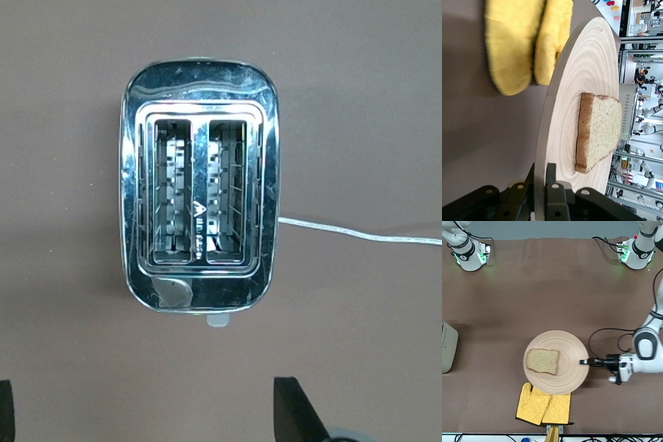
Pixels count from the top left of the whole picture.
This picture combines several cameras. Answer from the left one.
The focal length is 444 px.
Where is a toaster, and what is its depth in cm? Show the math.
Location: (197, 183)
Endpoints: (198, 59), (198, 313)
Apparent size = 313 - 59 = 254 px
Real size ≈ 24.6 cm
Distance = focal length × real size / apparent size = 444 × 24.6 / 254 = 43.0 cm
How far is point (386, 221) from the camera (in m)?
0.610
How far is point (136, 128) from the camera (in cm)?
41.9
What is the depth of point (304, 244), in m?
0.616
